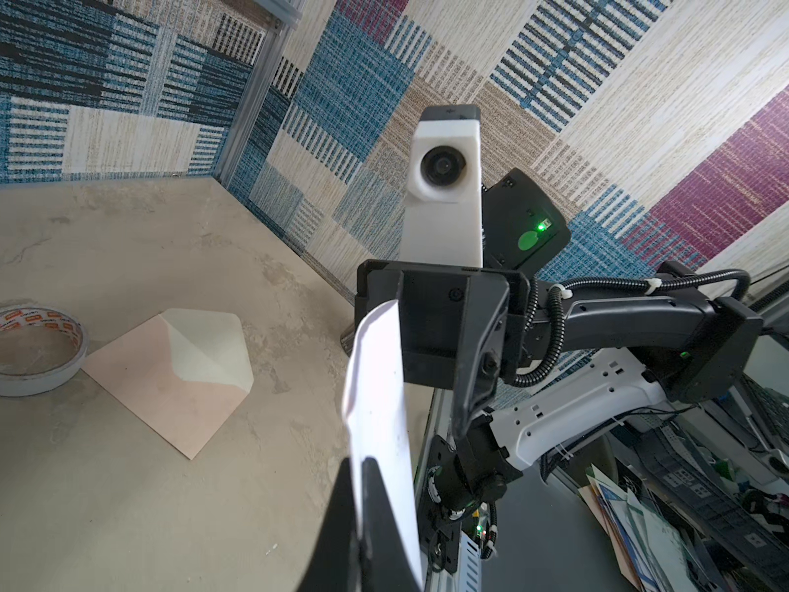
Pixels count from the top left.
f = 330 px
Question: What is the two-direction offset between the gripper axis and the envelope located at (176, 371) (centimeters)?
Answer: In the gripper's own frame, pointing the fingers straight at the envelope located at (176, 371) calls for a shift of 22.9 centimeters to the left and 19.3 centimeters down.

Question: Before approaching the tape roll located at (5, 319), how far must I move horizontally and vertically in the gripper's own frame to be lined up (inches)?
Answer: Move the gripper 14.2 inches to the left and 3.7 inches down.

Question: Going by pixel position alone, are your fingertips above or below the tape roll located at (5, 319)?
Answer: In the picture, the fingertips are below the tape roll located at (5, 319).

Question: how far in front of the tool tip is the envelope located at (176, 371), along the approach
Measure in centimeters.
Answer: Around 27.5 centimeters forward.

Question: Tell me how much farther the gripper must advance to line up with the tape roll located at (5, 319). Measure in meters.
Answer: 0.233 meters.

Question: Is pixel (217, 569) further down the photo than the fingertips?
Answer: Yes.

